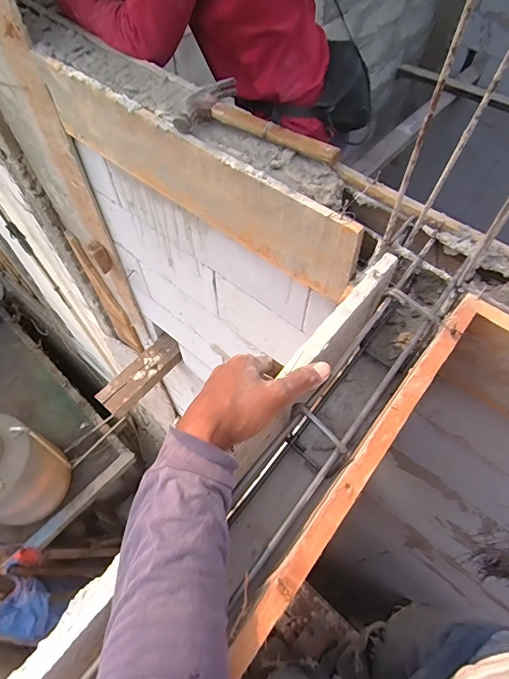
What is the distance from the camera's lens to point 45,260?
1955 millimetres

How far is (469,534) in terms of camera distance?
0.996 meters

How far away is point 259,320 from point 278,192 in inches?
16.46

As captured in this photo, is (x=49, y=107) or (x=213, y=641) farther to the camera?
(x=49, y=107)

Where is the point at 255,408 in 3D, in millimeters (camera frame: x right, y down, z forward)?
(1, 62, 363)

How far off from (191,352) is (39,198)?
0.737 m

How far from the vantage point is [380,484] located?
1146 mm

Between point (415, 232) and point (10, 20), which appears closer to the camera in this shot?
point (415, 232)

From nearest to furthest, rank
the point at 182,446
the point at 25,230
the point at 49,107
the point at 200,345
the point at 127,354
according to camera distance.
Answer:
the point at 182,446
the point at 49,107
the point at 200,345
the point at 25,230
the point at 127,354

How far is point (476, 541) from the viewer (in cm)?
98.6

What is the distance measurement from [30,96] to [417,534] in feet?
5.203

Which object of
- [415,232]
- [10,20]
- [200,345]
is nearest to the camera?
[415,232]

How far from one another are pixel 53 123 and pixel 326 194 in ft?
2.509

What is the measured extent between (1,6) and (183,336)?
97.4cm

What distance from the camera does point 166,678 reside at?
0.797 ft

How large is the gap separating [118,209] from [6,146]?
44.7cm

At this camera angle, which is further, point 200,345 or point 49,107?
point 200,345

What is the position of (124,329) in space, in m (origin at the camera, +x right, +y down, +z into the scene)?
(-0.633, -0.050, 1.958)

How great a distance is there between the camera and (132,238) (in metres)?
1.177

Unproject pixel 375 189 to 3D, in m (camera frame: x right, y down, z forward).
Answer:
(0.179, -0.223, 0.598)

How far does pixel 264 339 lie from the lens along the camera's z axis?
103.9 centimetres

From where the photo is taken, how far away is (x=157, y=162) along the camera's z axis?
761mm

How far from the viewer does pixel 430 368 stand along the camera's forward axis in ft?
1.391
